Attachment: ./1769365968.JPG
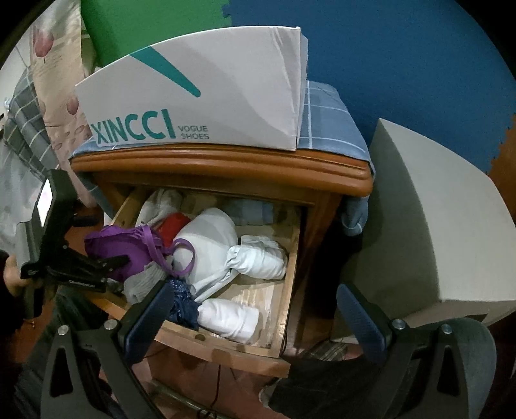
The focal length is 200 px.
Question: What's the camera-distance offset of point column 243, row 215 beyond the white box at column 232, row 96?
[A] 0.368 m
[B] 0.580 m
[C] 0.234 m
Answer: C

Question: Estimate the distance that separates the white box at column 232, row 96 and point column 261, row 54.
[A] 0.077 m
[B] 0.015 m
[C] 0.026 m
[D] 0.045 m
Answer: D

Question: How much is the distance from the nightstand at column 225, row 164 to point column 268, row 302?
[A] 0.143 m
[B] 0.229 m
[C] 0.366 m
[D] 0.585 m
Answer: B

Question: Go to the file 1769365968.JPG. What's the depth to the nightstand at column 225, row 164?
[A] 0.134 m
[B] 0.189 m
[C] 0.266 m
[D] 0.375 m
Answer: B

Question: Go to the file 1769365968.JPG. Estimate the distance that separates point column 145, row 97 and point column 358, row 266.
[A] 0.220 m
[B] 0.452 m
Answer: B

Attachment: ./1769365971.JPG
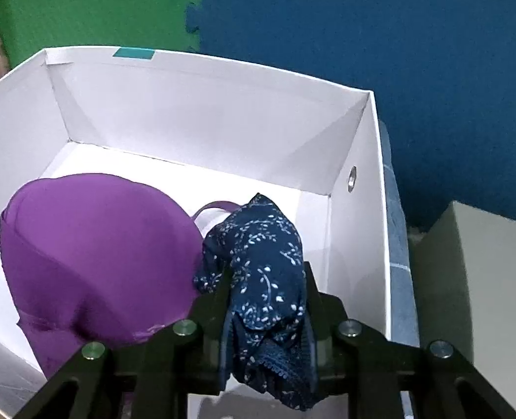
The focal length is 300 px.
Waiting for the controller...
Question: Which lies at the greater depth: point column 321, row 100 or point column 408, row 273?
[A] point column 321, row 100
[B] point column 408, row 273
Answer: B

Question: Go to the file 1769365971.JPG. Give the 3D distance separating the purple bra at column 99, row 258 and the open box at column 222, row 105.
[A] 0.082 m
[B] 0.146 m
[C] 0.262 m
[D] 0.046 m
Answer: B

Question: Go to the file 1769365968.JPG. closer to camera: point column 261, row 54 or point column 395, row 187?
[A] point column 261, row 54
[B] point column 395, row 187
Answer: A

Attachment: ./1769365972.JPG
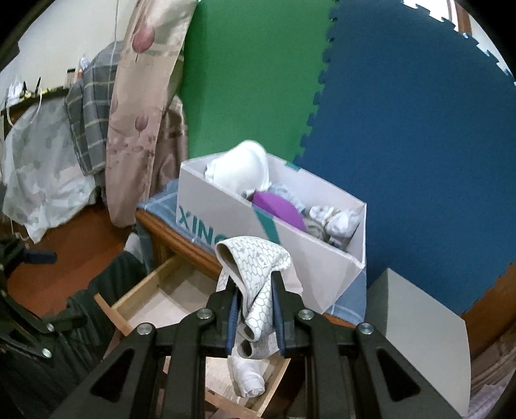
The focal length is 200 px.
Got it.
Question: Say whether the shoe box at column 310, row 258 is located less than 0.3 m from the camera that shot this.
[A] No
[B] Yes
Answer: B

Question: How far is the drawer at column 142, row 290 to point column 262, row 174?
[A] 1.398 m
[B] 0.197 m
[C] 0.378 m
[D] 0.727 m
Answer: C

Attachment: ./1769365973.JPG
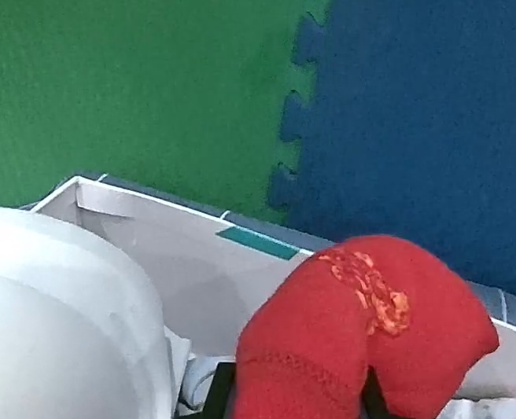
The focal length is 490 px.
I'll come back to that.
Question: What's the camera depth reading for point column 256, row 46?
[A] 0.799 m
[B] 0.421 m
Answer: B

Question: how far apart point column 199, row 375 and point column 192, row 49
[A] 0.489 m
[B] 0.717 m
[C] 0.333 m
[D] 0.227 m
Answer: C

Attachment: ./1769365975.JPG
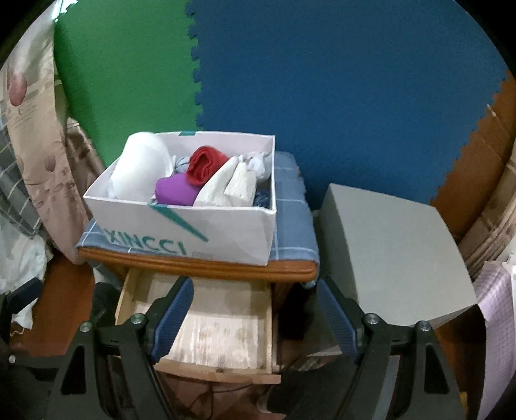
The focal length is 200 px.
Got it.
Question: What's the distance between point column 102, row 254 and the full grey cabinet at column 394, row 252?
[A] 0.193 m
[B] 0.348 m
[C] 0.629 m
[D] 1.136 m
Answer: C

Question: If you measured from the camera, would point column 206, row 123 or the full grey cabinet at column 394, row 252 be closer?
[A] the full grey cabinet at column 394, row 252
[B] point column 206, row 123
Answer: A

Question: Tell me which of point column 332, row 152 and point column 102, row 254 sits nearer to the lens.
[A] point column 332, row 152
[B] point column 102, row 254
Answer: B

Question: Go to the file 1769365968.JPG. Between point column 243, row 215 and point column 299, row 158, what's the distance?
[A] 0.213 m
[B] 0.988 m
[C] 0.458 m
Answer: A

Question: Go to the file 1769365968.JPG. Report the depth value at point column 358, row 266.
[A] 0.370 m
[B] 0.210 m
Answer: A

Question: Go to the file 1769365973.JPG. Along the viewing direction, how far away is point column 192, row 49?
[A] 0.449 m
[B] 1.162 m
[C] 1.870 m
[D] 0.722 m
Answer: A

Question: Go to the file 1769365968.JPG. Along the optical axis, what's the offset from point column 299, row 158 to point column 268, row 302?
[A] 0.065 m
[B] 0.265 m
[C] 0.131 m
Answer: C

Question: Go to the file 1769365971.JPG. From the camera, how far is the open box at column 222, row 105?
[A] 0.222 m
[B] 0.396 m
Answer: A

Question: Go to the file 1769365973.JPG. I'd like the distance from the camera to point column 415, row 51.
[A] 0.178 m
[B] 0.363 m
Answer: B

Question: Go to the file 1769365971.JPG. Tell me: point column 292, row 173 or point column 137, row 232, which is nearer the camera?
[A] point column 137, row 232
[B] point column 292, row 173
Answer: A

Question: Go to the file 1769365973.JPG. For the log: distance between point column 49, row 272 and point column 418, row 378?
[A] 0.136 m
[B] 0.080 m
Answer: A

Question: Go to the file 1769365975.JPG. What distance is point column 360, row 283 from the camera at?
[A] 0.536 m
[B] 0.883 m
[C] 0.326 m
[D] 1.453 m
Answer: C

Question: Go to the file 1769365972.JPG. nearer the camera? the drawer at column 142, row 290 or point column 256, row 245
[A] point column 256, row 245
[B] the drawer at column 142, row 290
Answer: A

